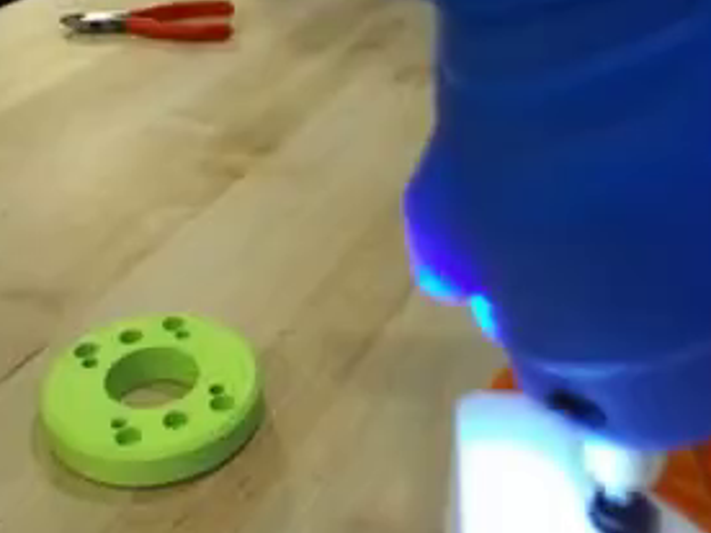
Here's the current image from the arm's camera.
**Question:** Who is nearer to the camera, pixel (186, 196) or pixel (55, 29)? Format: JSON
**Answer:** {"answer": "pixel (186, 196)"}

**Question:** Let me know whether pixel (640, 400) is farther from the camera than 3.2 inches. Format: JSON
**Answer:** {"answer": true}

**Question:** distance from camera to pixel (593, 101), in inches? Format: JSON
**Answer:** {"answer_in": 4.0}

